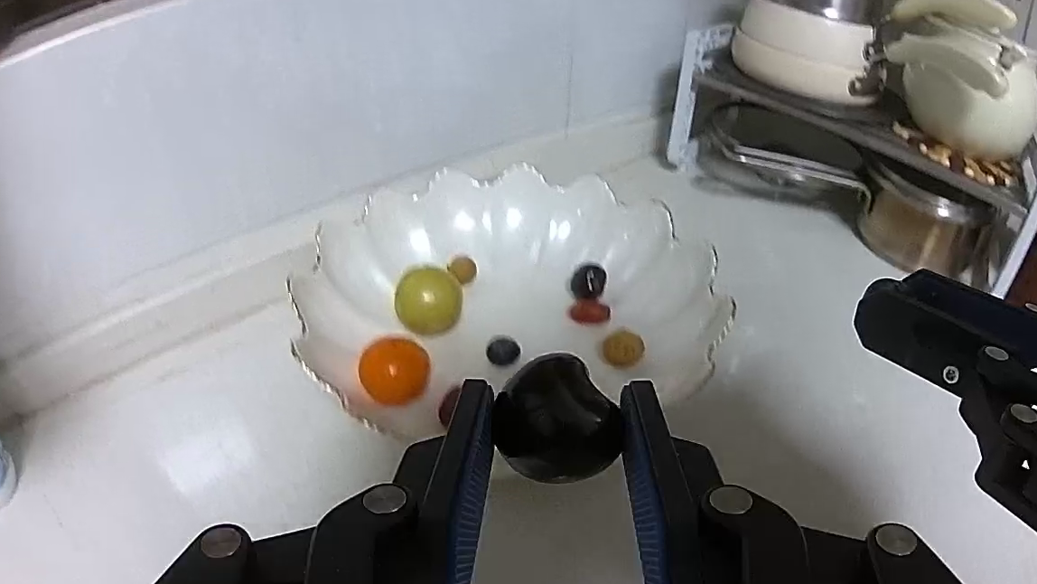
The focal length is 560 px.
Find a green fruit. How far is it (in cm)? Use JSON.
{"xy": [429, 295], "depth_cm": 36.2}
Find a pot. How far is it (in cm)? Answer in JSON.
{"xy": [971, 87], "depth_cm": 35.9}
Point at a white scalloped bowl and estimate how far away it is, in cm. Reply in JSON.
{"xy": [525, 230], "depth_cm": 45.6}
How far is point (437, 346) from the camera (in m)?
0.375
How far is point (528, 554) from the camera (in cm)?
26.3
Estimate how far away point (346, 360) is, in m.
0.329
